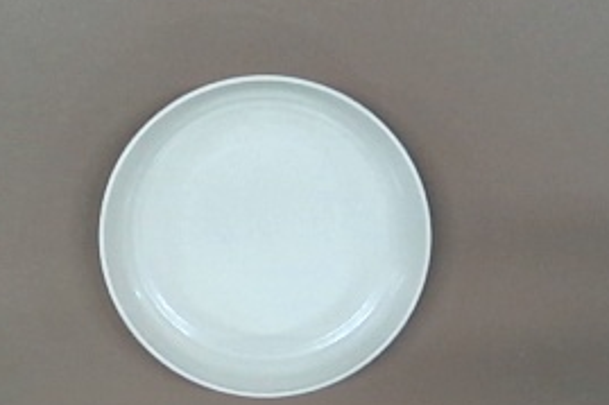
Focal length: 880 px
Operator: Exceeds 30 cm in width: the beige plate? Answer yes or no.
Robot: no
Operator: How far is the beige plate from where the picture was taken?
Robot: 54.5 cm
